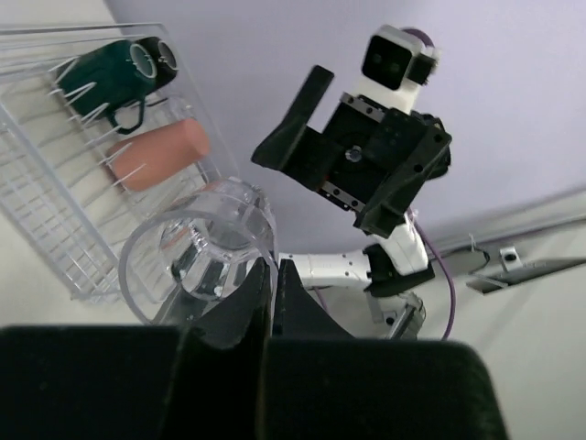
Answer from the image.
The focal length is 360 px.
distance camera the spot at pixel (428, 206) 898 millimetres
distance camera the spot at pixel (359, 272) 640 millimetres
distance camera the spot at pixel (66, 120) 507 millimetres
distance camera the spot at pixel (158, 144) 518 millimetres
